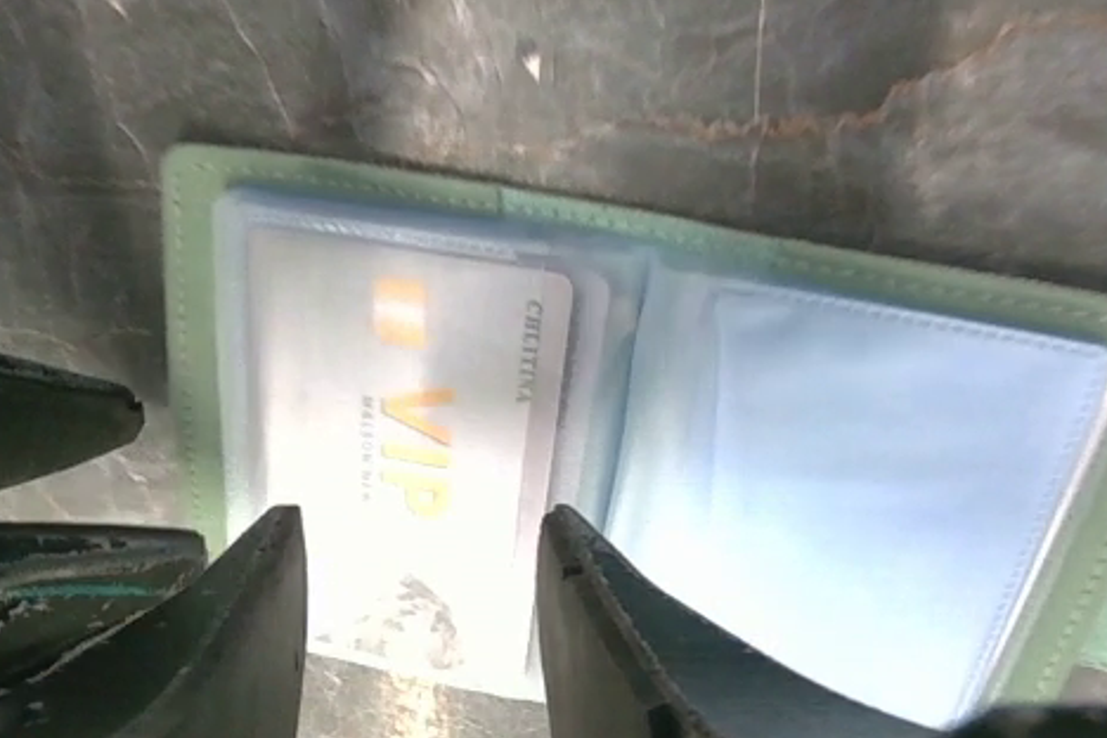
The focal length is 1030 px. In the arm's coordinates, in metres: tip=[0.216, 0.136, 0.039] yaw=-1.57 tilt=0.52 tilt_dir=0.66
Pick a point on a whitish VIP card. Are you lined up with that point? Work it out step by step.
Whitish VIP card: at (405, 337)
Going straight down, the gripper lands at: (475, 440)
Offset right in the image ≈ -0.012 m
Offset up in the image ≈ 0.017 m
Image right, in the arm's axes = (cos(yaw), sin(yaw)) = (cos(-1.57), sin(-1.57)) = (0.001, -1.000)
Image up, in the arm's axes = (-sin(yaw), cos(yaw)) = (1.000, 0.001)
Move = offset right × image right + offset up × image up = -0.012 × (0.001, -1.000) + 0.017 × (1.000, 0.001) = (0.017, 0.012) m
New position = tip + move = (0.216, 0.136) + (0.017, 0.012) = (0.233, 0.148) m
Distance to move = √(0.017² + 0.012²) = 0.021 m
Lined up (within 0.02 m)? 0.021 ≥ 0.02, so no
